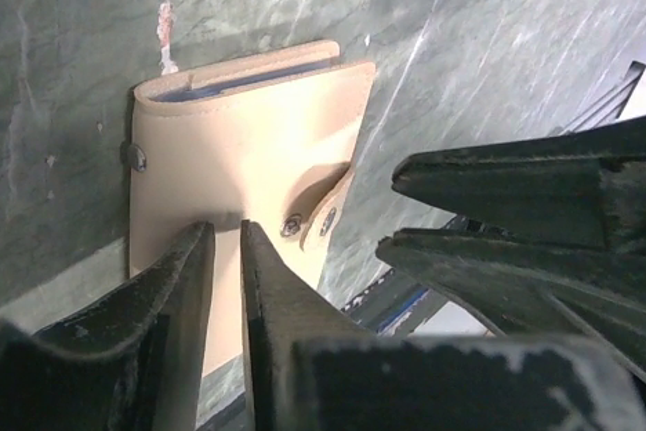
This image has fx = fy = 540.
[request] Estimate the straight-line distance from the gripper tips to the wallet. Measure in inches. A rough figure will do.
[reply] Measured at the fingertips, my distance to the wallet is 1 in.
